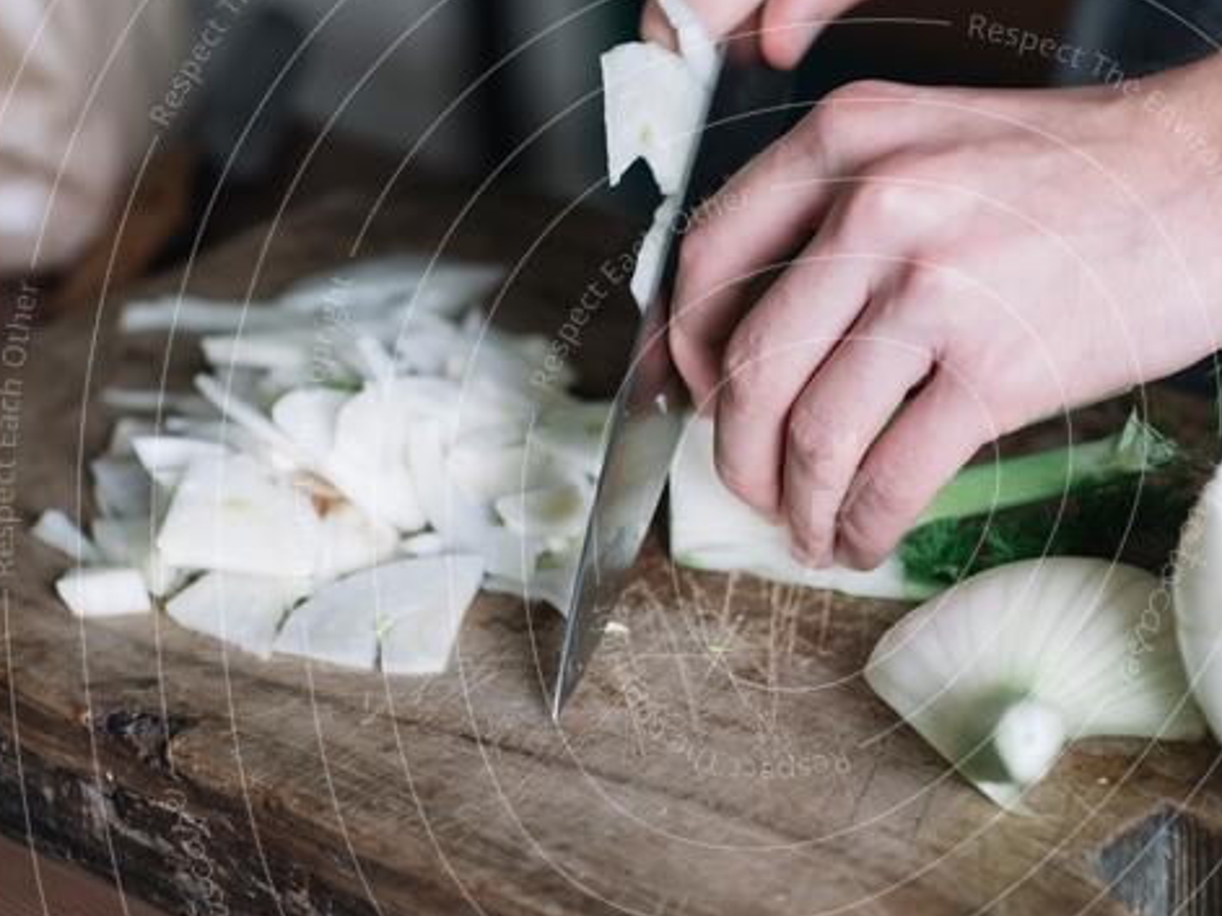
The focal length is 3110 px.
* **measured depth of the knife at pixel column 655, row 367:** 77.3 cm.
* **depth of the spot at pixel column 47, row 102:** 105.2 cm.
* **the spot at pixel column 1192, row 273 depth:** 72.3 cm.
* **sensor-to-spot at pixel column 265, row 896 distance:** 72.9 cm.
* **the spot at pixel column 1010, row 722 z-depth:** 71.1 cm.
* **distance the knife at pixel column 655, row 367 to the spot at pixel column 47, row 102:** 37.2 cm.
